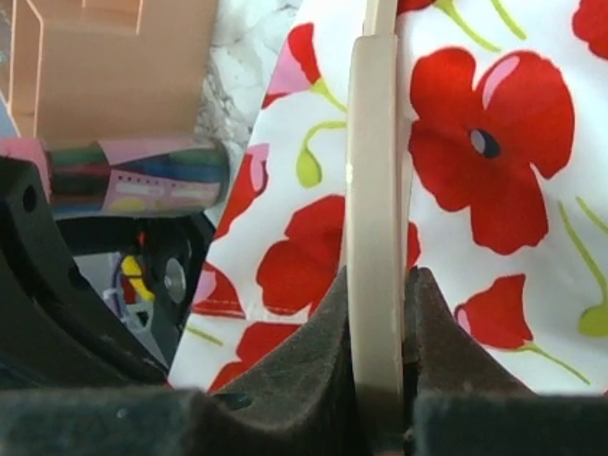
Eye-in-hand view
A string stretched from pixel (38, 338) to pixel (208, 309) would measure 2.1in.
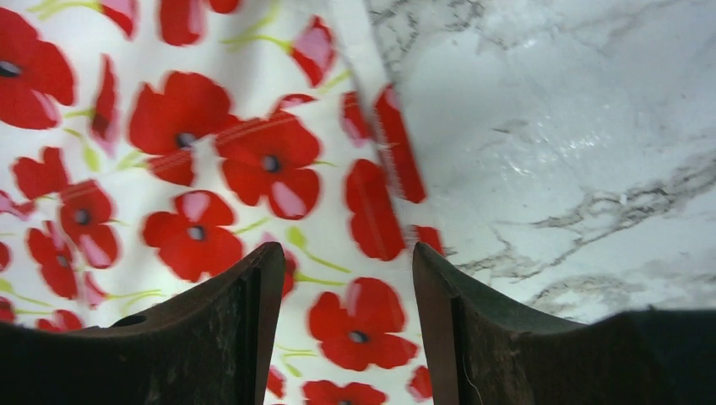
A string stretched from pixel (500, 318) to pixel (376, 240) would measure 4.9in.
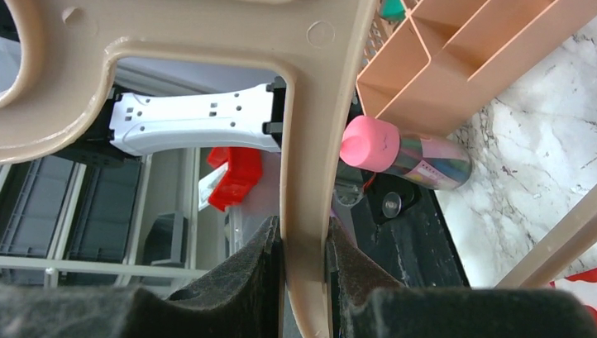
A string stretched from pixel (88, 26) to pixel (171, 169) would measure 95.9in.
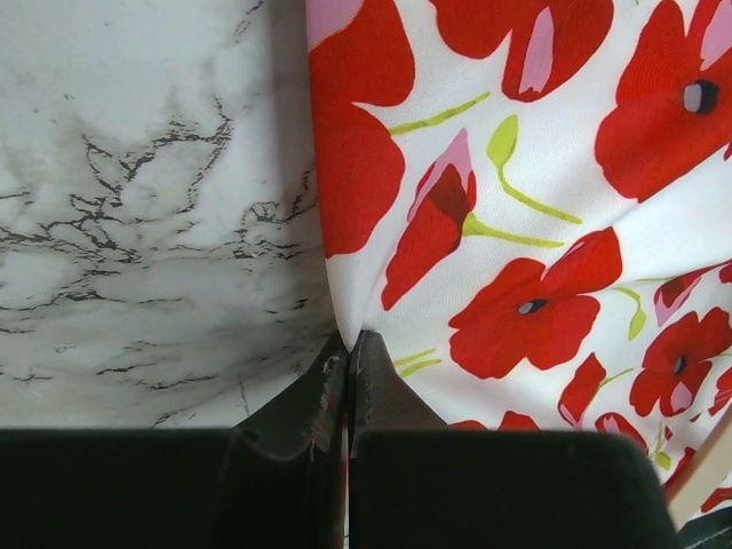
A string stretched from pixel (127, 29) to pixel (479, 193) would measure 3.6in.
